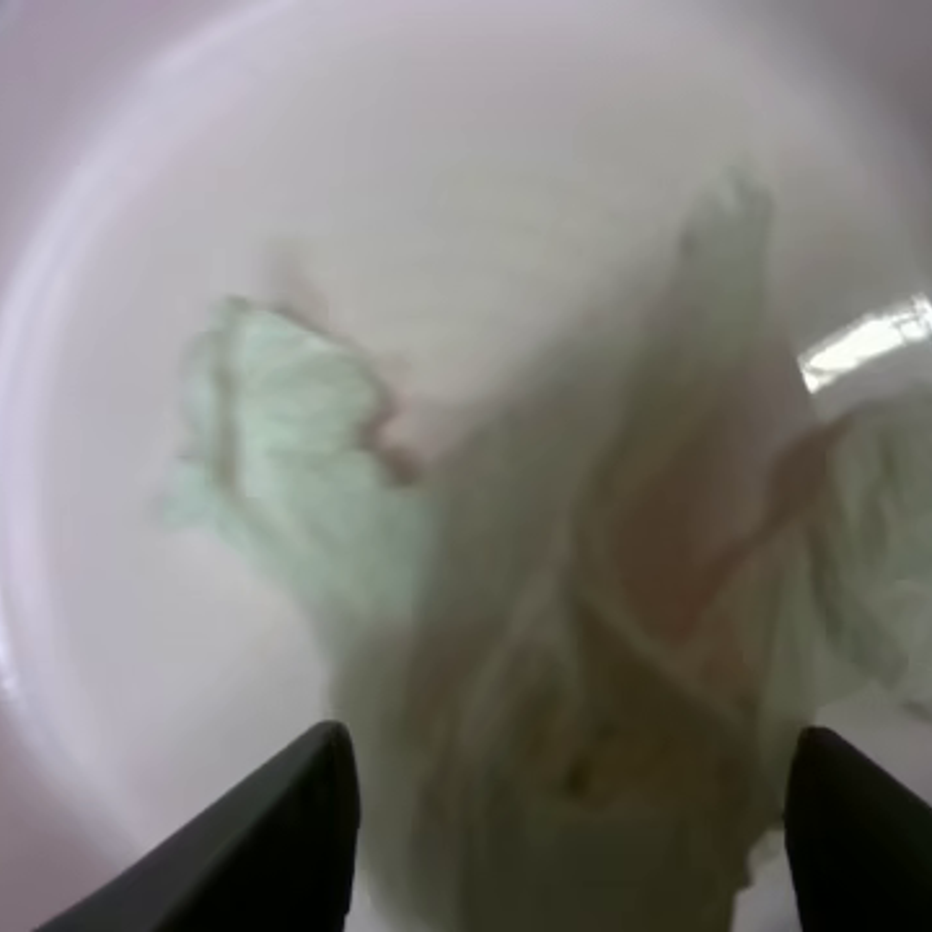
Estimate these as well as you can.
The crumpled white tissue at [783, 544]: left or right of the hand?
Right.
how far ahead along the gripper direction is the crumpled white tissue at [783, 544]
1 inch.
